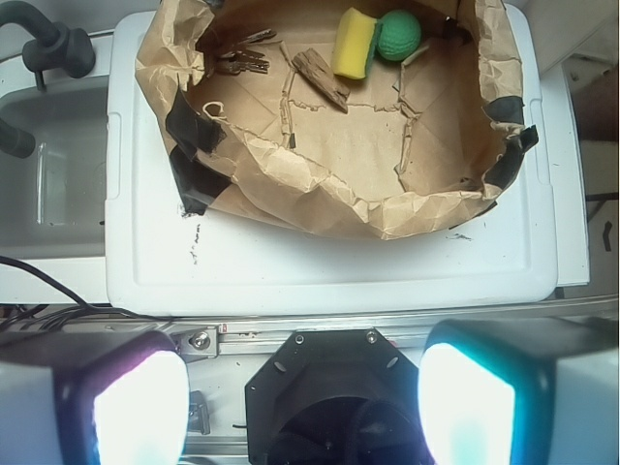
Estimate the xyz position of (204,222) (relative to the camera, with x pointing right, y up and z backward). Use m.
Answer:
(-0.085, 0.014, -0.302)

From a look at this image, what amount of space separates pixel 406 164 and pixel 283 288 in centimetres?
16.2

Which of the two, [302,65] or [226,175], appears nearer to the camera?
[226,175]

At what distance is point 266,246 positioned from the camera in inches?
11.76

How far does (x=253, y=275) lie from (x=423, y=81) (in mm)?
247

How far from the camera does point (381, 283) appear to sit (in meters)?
0.293

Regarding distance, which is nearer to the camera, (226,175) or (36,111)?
(226,175)

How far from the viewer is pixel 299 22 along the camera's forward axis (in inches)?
11.87

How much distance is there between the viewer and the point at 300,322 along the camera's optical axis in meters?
0.298

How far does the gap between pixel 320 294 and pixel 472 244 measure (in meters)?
0.151

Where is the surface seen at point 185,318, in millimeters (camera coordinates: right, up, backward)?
(-104, -77, -302)

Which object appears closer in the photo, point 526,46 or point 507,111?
point 507,111

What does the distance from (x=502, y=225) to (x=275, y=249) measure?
0.217m

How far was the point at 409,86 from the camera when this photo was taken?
11.87 inches

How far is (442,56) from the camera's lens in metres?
0.295

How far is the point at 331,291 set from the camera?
29.4 centimetres

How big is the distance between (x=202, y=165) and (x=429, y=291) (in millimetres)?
224

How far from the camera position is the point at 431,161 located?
294 millimetres

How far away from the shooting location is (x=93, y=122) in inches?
12.93

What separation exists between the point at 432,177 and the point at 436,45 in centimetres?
12.9

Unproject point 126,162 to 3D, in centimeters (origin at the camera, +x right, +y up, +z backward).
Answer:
(-16.4, 7.3, -30.6)
